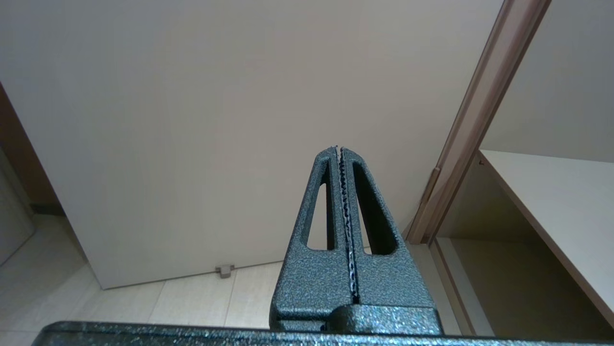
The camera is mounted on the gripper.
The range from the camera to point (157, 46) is 20 inches.
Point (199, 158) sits 26 inches from the camera.
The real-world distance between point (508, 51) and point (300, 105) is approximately 17 inches.
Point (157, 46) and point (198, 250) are 20 inches apart.
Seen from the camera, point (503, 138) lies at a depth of 29 inches.
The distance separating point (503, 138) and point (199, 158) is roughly 28 inches.
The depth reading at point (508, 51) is 24 inches.
